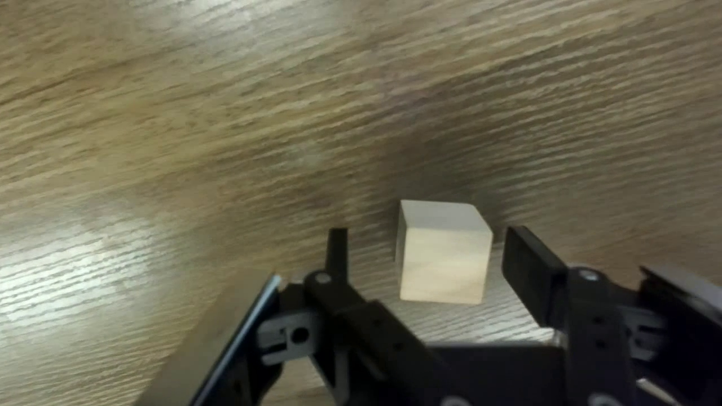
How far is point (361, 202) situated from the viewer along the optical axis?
17.6 centimetres

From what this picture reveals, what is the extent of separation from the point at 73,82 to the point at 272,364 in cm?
13.9

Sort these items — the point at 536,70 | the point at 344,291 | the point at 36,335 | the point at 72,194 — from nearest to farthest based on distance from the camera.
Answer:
the point at 344,291
the point at 536,70
the point at 72,194
the point at 36,335

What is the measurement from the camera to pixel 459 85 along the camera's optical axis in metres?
0.161

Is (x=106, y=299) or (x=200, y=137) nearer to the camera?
(x=200, y=137)

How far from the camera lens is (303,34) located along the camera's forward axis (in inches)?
6.19

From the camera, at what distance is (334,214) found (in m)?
0.178

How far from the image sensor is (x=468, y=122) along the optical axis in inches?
6.48

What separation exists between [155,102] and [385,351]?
0.459 ft

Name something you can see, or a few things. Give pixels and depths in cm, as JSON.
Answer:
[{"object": "wooden block", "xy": [442, 265], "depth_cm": 14.1}]

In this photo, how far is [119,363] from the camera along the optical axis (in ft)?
0.681

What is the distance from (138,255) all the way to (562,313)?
17.4 centimetres

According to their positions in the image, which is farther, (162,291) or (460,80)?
(162,291)

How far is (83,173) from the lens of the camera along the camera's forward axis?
0.581ft

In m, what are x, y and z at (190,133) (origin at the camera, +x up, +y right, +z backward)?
(0.029, -0.070, -0.170)

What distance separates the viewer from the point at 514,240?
160 mm

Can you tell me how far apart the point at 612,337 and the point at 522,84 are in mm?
103

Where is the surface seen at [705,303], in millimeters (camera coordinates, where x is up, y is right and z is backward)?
(-26, 91, -109)
